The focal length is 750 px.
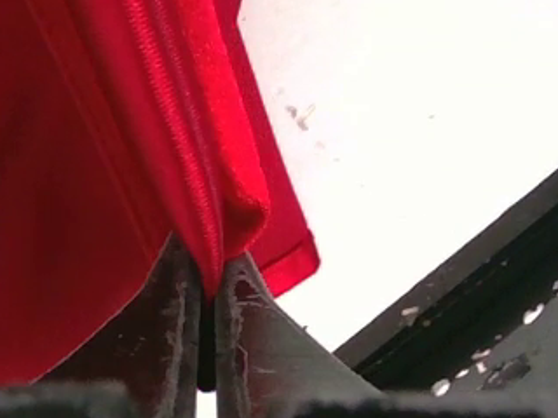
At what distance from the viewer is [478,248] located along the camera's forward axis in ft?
0.71

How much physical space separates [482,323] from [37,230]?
4.95 inches

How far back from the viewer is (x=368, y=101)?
0.582ft

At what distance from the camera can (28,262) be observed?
0.498 feet

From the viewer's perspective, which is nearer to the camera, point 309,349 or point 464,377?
point 309,349

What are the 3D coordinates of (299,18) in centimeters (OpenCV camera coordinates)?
(0.4, -4.2, 16.4)

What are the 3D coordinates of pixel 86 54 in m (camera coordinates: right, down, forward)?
(-0.038, -0.030, 0.143)

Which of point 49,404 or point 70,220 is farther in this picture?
point 70,220

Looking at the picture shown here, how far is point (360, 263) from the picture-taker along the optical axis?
0.618ft

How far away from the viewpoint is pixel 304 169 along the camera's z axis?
175 millimetres

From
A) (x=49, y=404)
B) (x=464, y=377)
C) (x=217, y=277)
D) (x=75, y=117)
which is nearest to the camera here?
(x=49, y=404)

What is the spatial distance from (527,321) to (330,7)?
0.347ft

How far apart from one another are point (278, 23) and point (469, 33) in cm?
5.1

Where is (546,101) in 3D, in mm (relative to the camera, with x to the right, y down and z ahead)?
(69, -28, 198)

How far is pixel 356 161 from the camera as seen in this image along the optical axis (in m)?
0.18

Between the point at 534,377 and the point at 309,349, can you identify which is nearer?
the point at 309,349

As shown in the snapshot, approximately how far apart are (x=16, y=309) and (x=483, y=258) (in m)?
0.13

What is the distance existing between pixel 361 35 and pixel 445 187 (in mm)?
46

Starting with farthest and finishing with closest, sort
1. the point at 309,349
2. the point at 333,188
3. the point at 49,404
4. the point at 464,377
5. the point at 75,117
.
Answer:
the point at 464,377 > the point at 333,188 > the point at 75,117 > the point at 309,349 > the point at 49,404

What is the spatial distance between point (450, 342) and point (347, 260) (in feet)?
0.15

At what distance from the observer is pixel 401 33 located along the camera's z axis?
0.577 feet

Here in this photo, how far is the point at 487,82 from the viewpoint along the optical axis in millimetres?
189

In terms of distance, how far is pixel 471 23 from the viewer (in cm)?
18.3
